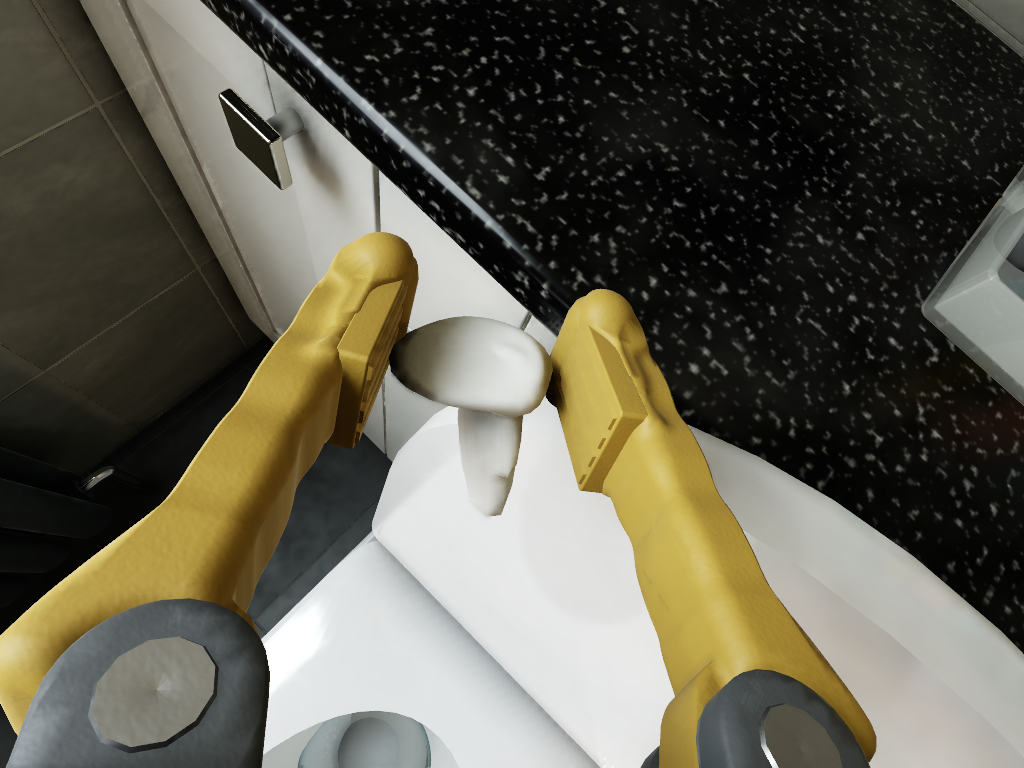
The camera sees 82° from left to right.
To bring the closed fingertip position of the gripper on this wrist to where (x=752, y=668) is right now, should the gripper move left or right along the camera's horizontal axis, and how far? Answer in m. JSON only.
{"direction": "right", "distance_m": 0.036}

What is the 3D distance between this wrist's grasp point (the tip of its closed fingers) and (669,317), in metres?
0.096

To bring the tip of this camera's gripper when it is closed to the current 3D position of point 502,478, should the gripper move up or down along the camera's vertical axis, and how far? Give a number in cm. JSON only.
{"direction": "down", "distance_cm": 3.5}

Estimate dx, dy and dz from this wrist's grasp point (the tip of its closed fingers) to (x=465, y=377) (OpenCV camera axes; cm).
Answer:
(-0.3, 1.3, -1.6)

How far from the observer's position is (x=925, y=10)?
29.4cm

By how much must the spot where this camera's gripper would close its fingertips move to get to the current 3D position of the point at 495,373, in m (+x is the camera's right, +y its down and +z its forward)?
(0.003, 0.012, -0.014)

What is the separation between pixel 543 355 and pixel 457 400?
0.025 m

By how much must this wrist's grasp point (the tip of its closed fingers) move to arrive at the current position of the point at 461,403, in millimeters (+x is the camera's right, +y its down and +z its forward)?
(-4, 18, -19)

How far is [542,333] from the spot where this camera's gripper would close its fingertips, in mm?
134

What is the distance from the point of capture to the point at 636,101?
23.7 cm

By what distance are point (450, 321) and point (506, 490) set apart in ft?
0.135

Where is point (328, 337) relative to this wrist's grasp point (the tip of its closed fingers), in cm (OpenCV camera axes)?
(-2.4, 0.7, -3.8)

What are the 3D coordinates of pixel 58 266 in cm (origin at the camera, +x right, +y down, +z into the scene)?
(-45.5, -11.8, 58.8)

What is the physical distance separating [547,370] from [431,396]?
0.027 meters

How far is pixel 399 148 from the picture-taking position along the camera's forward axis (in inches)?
8.35

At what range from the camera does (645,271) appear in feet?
0.694

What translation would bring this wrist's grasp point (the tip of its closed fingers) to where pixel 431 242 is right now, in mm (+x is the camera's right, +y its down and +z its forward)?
(-33, -54, 149)

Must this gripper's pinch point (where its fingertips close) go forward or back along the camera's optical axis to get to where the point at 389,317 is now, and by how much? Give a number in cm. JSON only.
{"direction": "back", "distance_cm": 2.7}

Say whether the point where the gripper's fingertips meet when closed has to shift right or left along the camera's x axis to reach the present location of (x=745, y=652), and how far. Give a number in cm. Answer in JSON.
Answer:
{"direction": "right", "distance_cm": 3.6}

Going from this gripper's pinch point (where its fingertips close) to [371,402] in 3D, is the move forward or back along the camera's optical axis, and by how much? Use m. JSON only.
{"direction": "back", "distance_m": 0.023}
